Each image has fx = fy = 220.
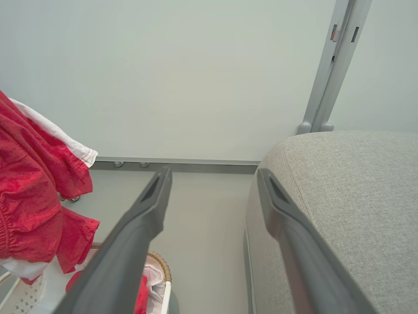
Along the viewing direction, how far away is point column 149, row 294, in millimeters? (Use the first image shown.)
387
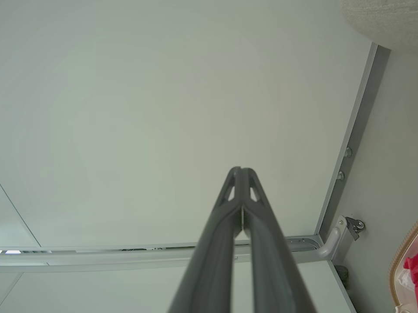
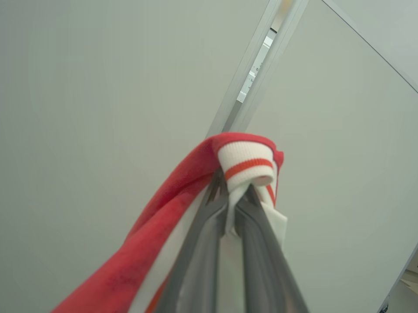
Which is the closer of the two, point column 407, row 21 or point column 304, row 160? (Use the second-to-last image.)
point column 407, row 21
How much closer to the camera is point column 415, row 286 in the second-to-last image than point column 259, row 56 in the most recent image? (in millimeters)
169
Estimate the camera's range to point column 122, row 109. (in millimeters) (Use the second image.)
625
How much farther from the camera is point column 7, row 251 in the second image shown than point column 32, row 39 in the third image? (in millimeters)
443
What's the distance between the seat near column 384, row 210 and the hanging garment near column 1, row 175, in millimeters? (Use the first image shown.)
406
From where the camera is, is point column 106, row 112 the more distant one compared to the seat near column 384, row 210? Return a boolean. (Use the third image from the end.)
true
